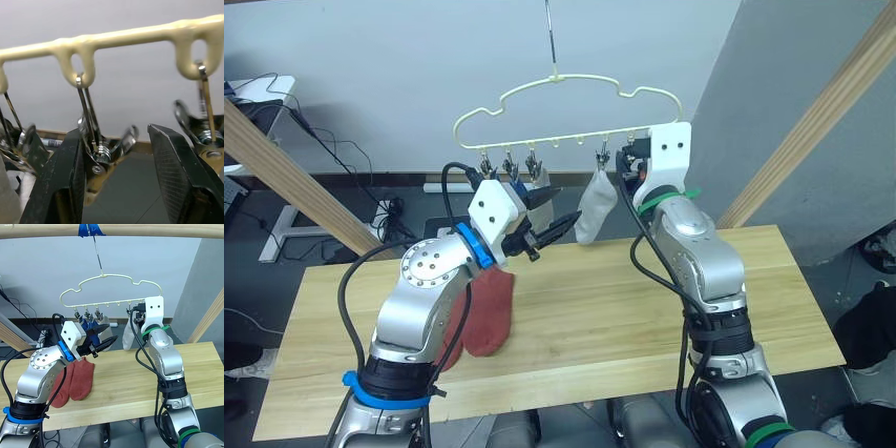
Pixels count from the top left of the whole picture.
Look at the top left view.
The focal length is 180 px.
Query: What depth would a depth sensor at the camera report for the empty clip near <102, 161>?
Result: 9.8 centimetres
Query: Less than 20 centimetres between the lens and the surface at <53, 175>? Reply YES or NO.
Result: YES
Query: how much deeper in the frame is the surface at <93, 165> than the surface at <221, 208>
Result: 4.2 centimetres
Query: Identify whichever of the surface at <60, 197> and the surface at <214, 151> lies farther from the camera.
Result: the surface at <214, 151>
